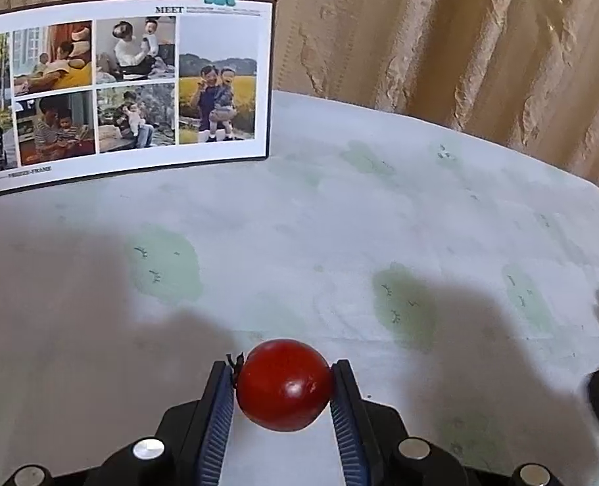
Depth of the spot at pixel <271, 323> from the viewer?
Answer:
~22.0cm.
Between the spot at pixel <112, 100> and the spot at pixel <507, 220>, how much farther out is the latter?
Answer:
~10.2cm.
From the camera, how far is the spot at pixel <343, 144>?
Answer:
~40.8cm.
